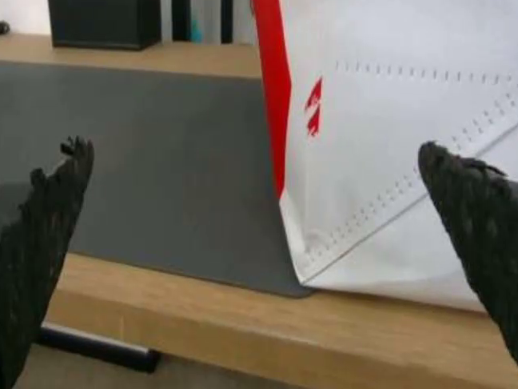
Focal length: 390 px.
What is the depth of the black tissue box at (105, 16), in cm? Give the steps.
Real span ~ 22.9 cm
Edge pixels: (49, 16), (160, 16)
Apparent span = 160 - 49 = 111 px
Depth = focal length * real span / apparent span = 390 * 22.9 / 111 = 80.5 cm
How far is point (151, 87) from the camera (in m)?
0.59
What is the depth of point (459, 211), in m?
0.11
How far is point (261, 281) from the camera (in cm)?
26.3
